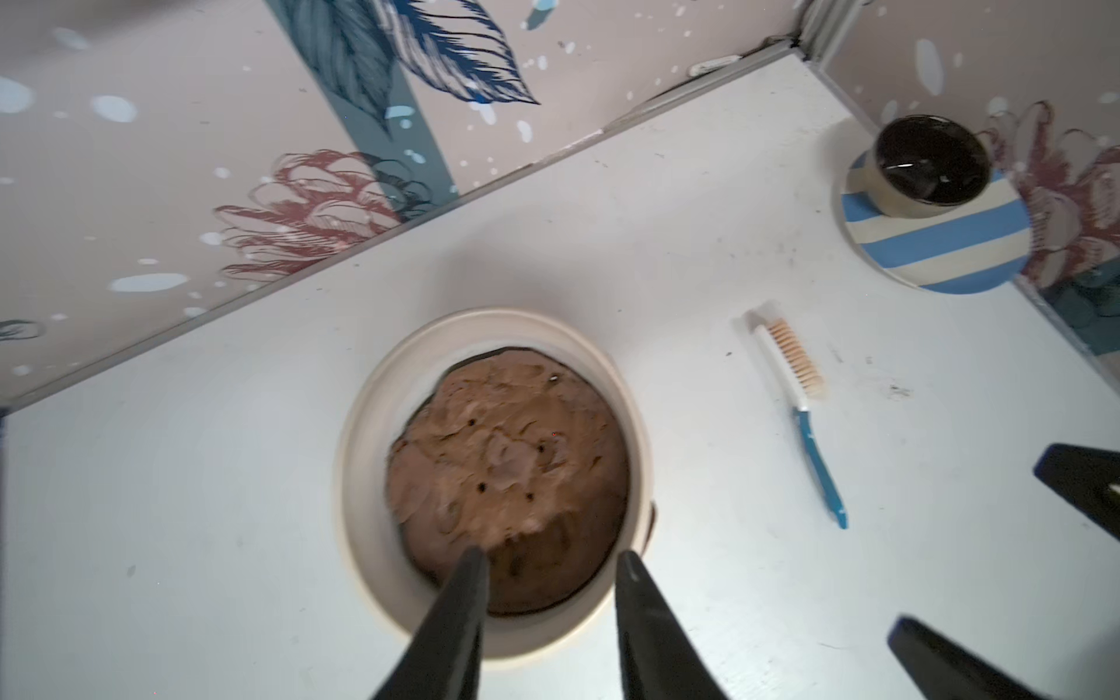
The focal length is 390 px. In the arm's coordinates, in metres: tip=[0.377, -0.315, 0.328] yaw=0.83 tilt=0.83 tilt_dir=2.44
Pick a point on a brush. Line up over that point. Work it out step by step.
Brush: pixel (802, 382)
Spot straight below the gripper: (565, 521)
Offset right in the image: about 0.235 m
Offset up in the image: about 0.115 m
Image right, in the arm's axes = (cos(yaw), sin(yaw)) = (cos(0.83), sin(0.83)) = (0.675, 0.738)
Image up, in the arm's axes = (-sin(yaw), cos(yaw)) = (-0.738, 0.675)
Move = offset right * image right + offset up * image up = 0.235 * (0.675, 0.738) + 0.115 * (-0.738, 0.675) = (0.074, 0.251) m
Target = tip + move = (0.377, -0.315) + (0.074, 0.251) = (0.451, -0.064) m
Distance to move = sqrt(0.074^2 + 0.251^2) = 0.262 m
Lined up already (within 0.02 m)? 0.262 >= 0.02, so no
